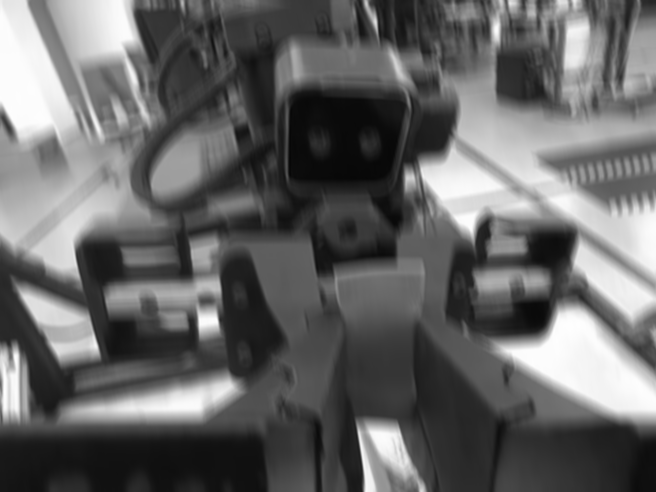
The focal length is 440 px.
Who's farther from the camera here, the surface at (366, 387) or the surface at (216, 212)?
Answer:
the surface at (216, 212)
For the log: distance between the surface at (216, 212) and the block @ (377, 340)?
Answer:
roughly 0.867 m
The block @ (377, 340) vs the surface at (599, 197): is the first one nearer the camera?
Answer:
yes
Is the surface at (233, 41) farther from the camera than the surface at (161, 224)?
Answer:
yes
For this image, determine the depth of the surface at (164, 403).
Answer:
roughly 0.566 m
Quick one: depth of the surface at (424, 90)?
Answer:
roughly 0.165 m
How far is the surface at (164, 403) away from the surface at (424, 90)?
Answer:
roughly 0.535 m
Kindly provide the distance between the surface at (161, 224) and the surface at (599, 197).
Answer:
roughly 3.093 m
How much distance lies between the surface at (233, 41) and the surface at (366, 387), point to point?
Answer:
roughly 0.167 m
